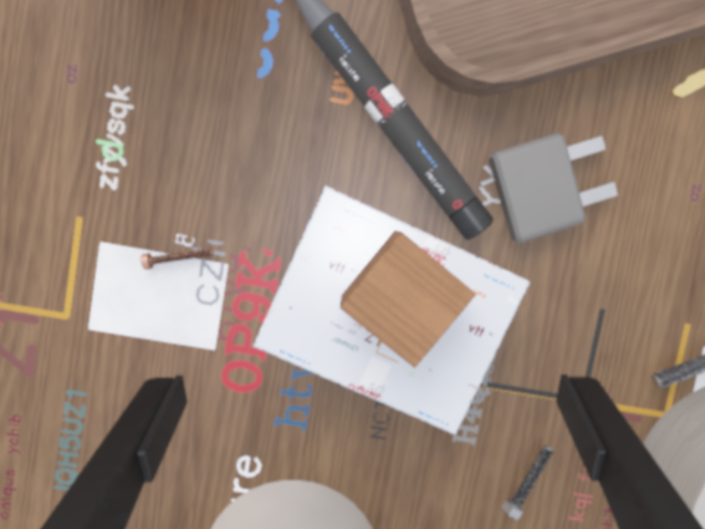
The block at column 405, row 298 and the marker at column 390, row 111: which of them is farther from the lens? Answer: the marker
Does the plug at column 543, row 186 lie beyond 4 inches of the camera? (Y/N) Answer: Y
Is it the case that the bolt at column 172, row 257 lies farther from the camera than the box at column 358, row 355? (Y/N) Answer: Y
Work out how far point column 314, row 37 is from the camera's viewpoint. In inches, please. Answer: 10 inches
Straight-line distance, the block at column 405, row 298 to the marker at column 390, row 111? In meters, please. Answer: 0.11 meters
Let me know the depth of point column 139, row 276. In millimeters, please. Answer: 268 millimeters
